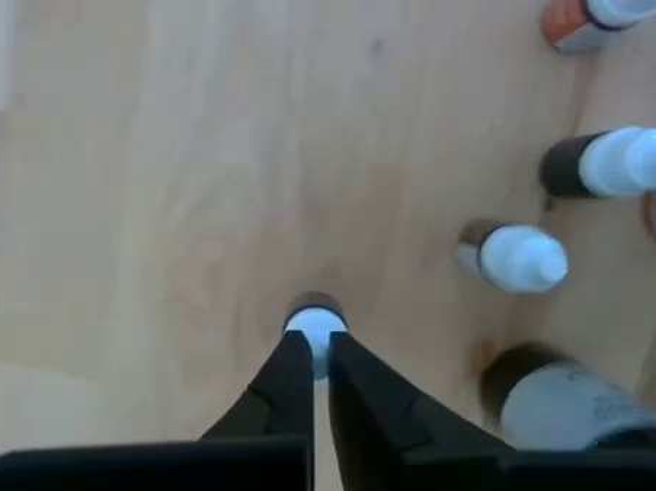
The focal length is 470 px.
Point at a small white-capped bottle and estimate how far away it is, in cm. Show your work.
Position in the image: (506, 252)
Endpoints: (506, 289), (518, 223)
Size in the image = sqrt((518 - 506)**2 + (289 - 223)**2) = 67 px
Physical size ~ 1.8 cm
Distance from the camera = focal length * physical size / size in the image = 470 * 1.8 / 67 = 12.6 cm
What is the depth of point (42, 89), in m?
0.16
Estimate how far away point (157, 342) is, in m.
0.17
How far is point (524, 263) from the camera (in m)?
0.12
